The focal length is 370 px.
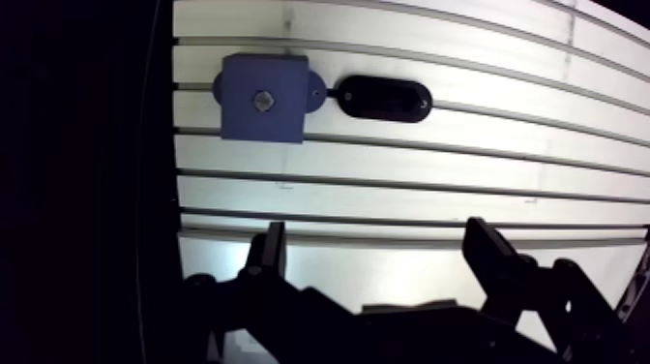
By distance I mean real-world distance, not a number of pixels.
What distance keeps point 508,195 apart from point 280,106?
321mm

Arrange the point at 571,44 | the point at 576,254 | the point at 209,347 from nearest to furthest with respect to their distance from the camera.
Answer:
the point at 209,347 < the point at 571,44 < the point at 576,254

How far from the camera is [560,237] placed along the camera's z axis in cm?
47.0

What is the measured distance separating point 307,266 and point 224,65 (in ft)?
0.88

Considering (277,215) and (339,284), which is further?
(339,284)

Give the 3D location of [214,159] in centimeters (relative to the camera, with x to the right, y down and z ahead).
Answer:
(-10.9, -3.0, 41.0)

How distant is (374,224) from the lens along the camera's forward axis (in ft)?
1.48

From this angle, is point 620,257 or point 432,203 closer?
point 432,203

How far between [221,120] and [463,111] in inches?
10.53

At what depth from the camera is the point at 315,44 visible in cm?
36.9

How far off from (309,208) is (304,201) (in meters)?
0.01

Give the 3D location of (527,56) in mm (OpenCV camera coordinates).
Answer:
(256, -152, 366)

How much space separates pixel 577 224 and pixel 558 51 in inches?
10.71

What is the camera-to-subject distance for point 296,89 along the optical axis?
312 mm

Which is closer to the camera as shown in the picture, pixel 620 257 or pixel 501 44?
pixel 501 44

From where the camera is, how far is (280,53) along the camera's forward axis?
365mm

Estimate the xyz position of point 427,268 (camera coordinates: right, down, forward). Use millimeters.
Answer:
(154, 110, 469)

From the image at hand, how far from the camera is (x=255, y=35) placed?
356 millimetres

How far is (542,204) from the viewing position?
44.6 centimetres

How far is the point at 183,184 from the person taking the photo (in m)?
0.42

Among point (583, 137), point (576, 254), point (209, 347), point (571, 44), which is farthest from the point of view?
point (576, 254)

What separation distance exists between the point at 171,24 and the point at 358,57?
202 mm

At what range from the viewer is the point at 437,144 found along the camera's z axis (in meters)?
0.41
